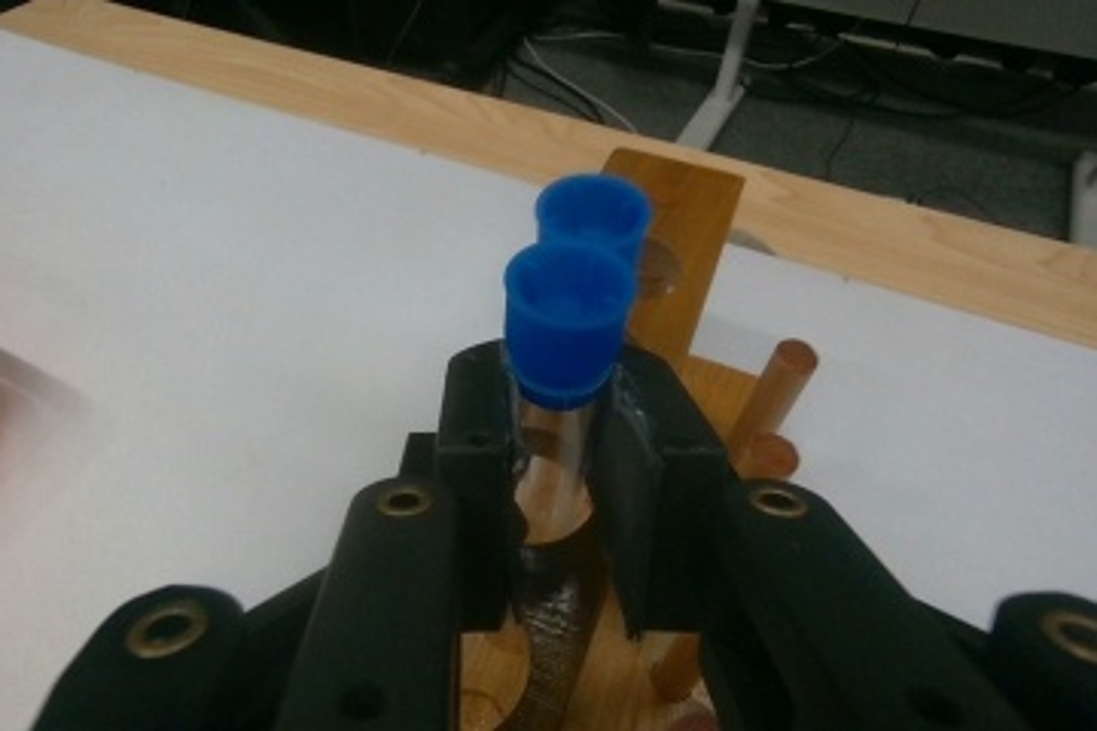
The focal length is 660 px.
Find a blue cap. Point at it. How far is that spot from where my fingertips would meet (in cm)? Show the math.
Where the fingertips would meet: pixel (538, 403), depth ≈ 11.2 cm
Blue cap: pixel (571, 281), depth ≈ 7.4 cm
Ahead = object depth − fingertip depth = 7.4 − 11.2 = -3.8 cm
Right of the fingertips ≈ 0.1 cm
Down from the fingertips ≈ -1.6 cm
Straight-line distance = √(ahead² + right² + down²) = √((-3.8)² + 0.1² + (-1.6)²) = 4.1 cm
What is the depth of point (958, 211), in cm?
130.7
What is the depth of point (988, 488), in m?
0.20
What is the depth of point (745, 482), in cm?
7.5
